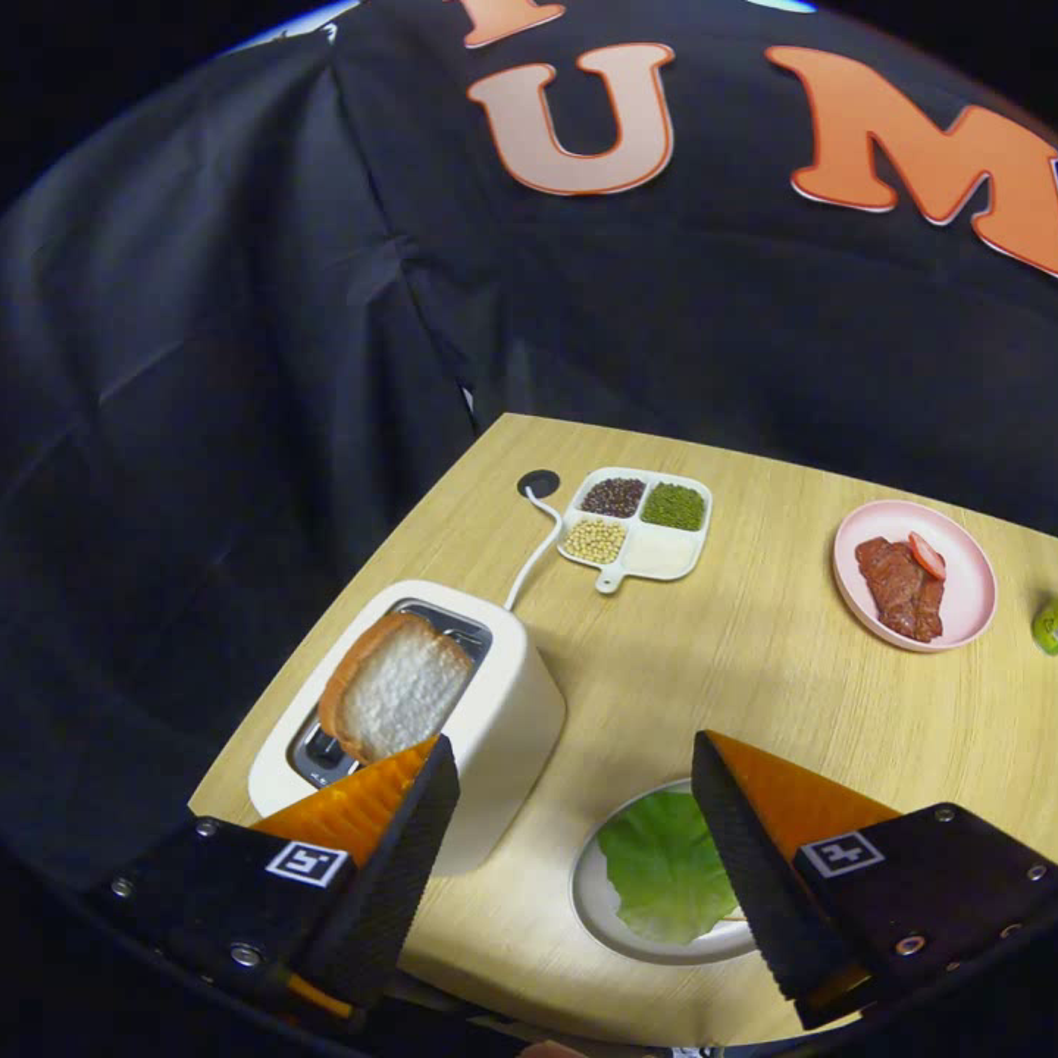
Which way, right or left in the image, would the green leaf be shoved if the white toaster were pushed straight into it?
right
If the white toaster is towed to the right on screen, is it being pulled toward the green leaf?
yes
